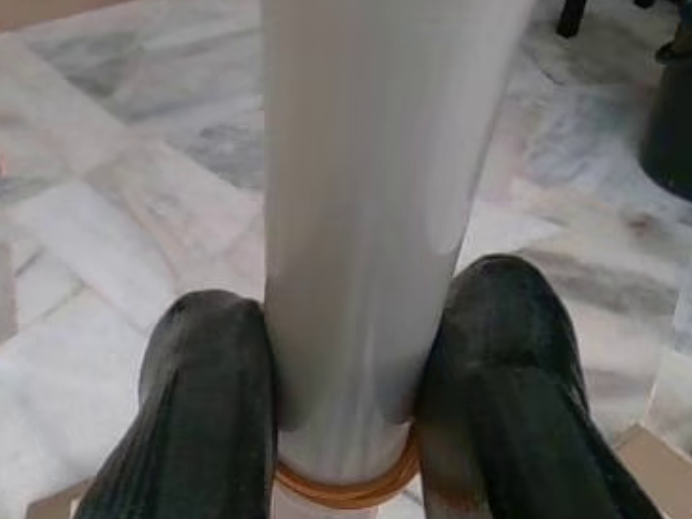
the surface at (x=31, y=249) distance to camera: 41.2 in
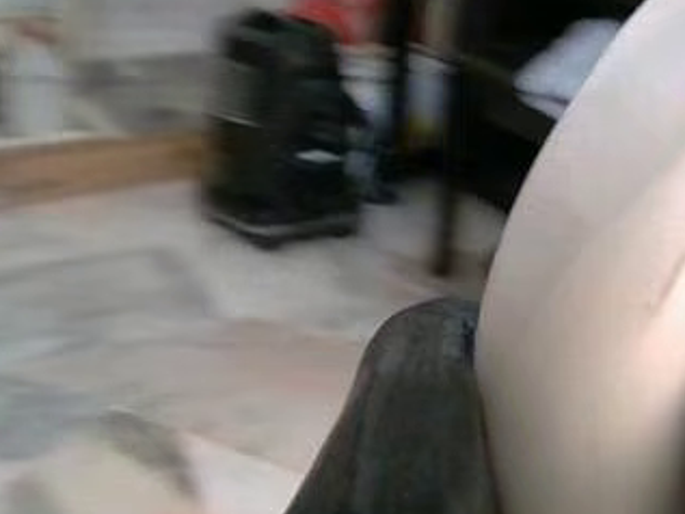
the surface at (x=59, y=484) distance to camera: 41.9 in
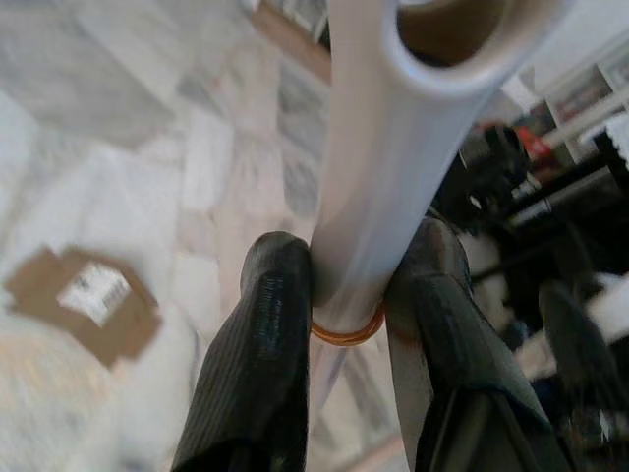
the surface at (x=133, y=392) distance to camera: 26.9 in
